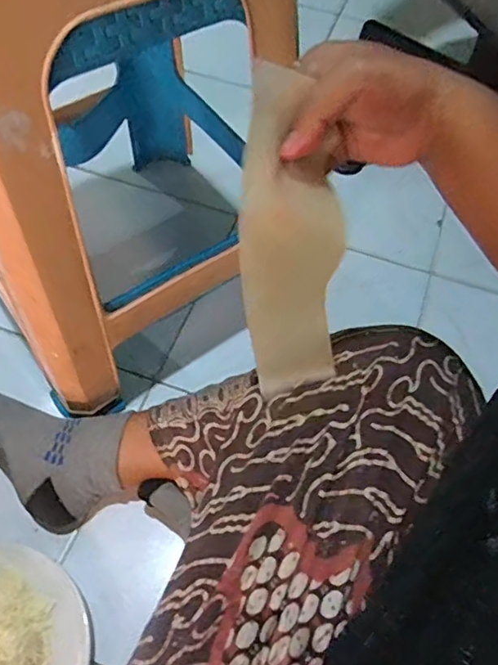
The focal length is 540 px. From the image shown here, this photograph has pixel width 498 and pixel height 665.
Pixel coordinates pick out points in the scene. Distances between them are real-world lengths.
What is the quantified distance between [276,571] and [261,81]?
32.0 cm

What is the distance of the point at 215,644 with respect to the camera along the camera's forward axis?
362mm

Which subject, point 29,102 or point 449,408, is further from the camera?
point 449,408

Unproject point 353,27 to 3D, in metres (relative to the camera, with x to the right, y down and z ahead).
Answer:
(0.212, -0.614, 1.108)

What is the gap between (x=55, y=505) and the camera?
567 millimetres

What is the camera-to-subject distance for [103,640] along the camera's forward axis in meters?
0.540

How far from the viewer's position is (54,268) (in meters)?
0.469

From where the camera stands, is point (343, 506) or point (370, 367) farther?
point (370, 367)

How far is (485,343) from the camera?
31.67 inches

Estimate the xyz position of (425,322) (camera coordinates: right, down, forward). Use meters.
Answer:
(0.270, -0.015, 0.817)

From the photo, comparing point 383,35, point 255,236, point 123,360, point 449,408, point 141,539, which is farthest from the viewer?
point 383,35

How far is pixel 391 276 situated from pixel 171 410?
0.421 meters

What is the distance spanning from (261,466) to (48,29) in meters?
0.340

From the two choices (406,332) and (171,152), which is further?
(171,152)

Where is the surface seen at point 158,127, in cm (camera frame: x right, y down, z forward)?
(-13.4, -30.4, 81.6)

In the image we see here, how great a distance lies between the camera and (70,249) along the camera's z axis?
46.5cm

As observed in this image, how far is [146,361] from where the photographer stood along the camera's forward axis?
0.717 meters

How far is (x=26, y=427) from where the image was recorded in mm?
576

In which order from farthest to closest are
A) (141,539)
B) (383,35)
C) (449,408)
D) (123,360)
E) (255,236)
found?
(383,35) > (123,360) > (141,539) > (449,408) > (255,236)

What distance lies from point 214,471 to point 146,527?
0.177 m

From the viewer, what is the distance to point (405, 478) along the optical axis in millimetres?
419

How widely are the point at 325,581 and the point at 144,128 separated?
68.1 cm

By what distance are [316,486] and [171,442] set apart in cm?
18.1
